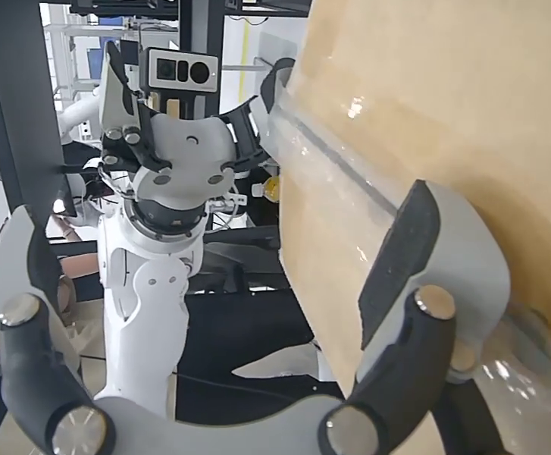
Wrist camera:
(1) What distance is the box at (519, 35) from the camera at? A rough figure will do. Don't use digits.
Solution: Seventy-nine millimetres
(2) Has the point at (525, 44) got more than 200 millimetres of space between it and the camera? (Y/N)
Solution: N
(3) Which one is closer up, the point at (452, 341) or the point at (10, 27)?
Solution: The point at (452, 341)
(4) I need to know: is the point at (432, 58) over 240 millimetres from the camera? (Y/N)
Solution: N
